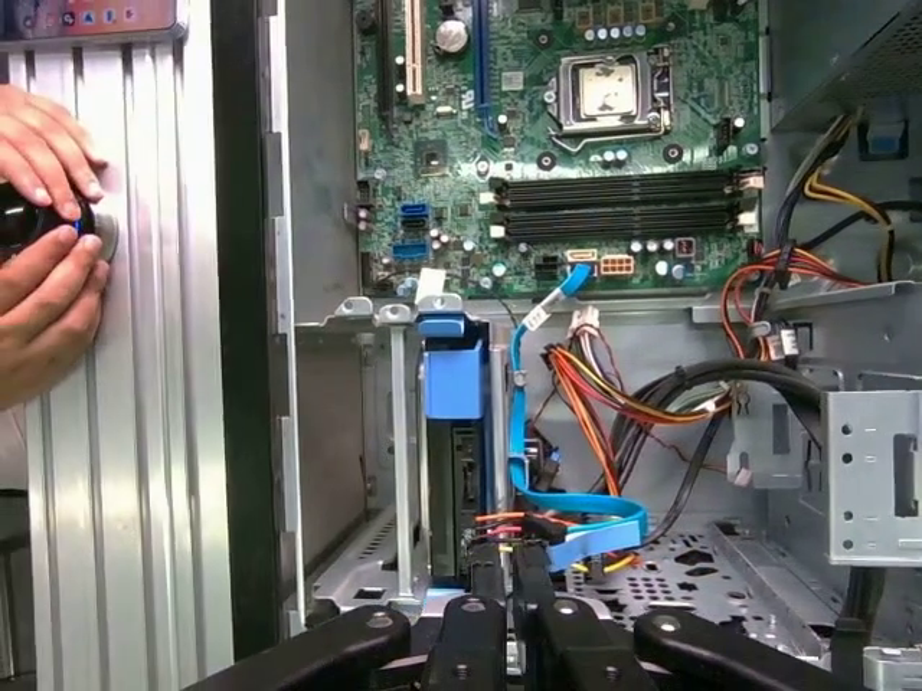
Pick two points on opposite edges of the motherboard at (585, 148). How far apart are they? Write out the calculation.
True span ≈ 24.8 cm
Opposite edges: (357, 148), (761, 148)
Span in pixels = 761 − 357 = 404 px
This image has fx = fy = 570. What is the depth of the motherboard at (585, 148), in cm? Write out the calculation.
Distance from the camera = focal length × true span / span in pixels = 570 × 24.8 / 404 = 35.0 cm
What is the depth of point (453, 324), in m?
0.217
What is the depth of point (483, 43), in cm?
35.4
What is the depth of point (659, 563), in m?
0.312
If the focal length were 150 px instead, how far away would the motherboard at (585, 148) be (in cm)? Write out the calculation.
Distance from the camera = focal length × true span / span in pixels = 150 × 24.8 / 404 = 9.2 cm
